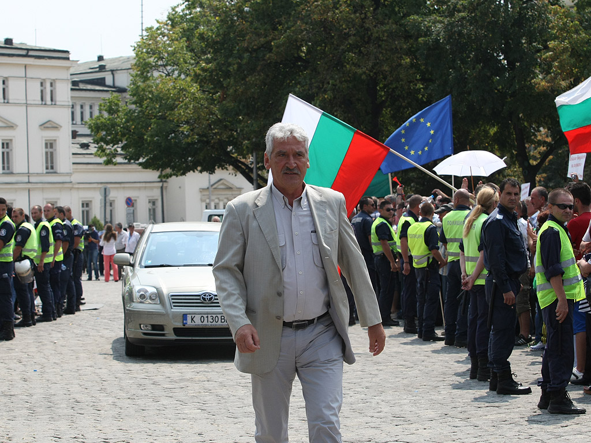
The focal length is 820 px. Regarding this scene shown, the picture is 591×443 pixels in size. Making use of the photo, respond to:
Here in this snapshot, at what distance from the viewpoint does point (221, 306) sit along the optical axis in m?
4.52

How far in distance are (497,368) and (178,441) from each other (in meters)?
3.26

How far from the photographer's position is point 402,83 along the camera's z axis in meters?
27.6

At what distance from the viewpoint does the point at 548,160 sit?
1624 inches

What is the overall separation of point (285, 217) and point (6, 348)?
8732 millimetres

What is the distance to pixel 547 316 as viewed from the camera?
23.5ft

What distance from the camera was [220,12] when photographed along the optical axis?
108ft

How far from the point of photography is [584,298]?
7.90 meters

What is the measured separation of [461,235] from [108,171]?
6547 cm

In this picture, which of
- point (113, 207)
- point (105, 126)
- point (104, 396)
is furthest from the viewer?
point (113, 207)

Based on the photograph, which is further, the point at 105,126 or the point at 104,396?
the point at 105,126

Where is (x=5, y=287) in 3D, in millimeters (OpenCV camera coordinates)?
(-4361, 994, 12289)

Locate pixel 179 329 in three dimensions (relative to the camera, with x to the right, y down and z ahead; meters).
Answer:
(-1.49, 1.39, 10.53)

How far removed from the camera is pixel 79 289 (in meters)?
18.5

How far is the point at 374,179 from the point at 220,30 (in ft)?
56.6

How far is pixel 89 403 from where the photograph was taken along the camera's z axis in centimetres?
805

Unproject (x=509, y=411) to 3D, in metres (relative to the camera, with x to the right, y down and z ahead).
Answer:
(1.90, 1.69, 7.25)

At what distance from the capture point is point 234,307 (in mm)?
4406

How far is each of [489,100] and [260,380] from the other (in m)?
22.9

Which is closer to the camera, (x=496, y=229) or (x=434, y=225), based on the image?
(x=496, y=229)

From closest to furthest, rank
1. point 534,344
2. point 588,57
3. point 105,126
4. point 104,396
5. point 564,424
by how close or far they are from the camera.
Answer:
point 564,424 → point 104,396 → point 534,344 → point 588,57 → point 105,126

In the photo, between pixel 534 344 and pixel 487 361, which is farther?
pixel 534 344

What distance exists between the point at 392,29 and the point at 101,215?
4936 centimetres
